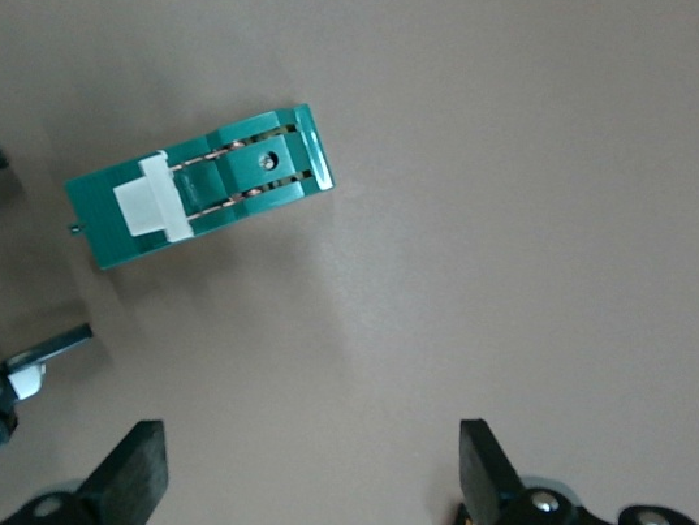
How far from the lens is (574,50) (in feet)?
0.965

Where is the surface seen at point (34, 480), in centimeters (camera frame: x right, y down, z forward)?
(-16.7, 11.6, 26.5)

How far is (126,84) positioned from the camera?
0.817 feet

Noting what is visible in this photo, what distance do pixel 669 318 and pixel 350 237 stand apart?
8.76 inches

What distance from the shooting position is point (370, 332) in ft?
0.957

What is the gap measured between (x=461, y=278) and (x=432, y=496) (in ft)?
0.453

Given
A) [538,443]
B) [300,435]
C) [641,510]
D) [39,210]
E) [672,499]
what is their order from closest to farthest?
[641,510] < [39,210] < [300,435] < [538,443] < [672,499]

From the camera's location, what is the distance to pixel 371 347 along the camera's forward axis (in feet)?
0.962

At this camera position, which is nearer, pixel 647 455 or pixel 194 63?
pixel 194 63

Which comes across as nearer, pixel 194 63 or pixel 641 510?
pixel 641 510

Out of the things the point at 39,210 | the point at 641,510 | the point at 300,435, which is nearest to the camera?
the point at 641,510

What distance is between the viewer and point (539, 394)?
1.048ft

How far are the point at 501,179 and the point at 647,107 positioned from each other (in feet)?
0.349

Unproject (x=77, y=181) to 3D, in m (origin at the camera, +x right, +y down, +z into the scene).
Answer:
(-0.123, -0.036, 0.225)

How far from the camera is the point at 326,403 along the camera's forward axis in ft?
0.958

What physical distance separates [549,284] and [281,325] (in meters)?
0.165

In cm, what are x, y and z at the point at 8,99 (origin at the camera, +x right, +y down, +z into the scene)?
(-16.5, -7.9, 23.9)

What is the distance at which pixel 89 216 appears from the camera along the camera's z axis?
0.744 ft

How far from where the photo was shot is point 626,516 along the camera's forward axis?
0.327ft

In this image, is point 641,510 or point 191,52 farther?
point 191,52

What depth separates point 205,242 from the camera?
0.875ft

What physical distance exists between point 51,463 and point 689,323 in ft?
1.304

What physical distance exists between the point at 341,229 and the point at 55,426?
0.185m
